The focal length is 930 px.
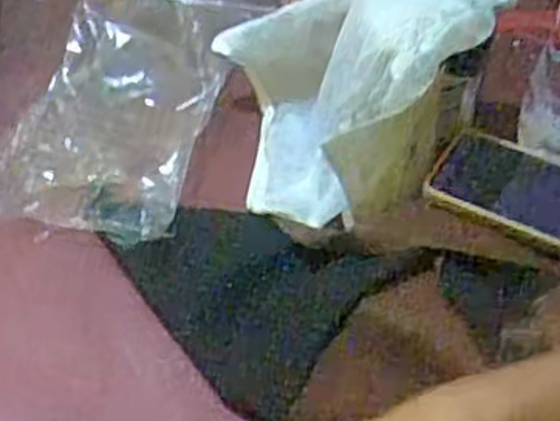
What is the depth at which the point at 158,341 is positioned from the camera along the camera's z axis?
0.682 meters

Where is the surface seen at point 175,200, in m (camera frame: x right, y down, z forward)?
(-0.084, -0.008, 0.747)

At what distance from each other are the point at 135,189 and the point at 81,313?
10.9cm

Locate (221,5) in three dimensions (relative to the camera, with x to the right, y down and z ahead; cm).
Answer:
(-6.0, -21.3, 96.1)

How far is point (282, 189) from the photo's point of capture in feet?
2.568

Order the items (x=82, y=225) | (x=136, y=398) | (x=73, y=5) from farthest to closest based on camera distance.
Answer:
(x=73, y=5) > (x=82, y=225) > (x=136, y=398)

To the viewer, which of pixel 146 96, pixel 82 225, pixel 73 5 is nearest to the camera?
pixel 82 225

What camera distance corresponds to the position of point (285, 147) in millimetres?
823

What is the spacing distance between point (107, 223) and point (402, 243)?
238mm

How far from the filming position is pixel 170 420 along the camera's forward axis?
63.7cm

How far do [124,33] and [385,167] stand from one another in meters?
0.350

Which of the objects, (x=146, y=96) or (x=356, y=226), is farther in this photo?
(x=146, y=96)

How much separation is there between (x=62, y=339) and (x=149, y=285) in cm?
7.6

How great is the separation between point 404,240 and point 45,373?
0.279m

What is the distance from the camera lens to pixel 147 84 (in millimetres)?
852

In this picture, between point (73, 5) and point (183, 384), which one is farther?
point (73, 5)

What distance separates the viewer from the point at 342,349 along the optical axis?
24.89 inches

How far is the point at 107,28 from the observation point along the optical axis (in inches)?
36.25

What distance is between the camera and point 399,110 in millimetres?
675

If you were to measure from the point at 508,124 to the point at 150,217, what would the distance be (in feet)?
1.040

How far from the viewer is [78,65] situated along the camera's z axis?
2.873 ft

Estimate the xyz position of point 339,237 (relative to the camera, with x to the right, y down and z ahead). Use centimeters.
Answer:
(4.4, 2.0, 69.0)

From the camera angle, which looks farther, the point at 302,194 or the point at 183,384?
the point at 302,194
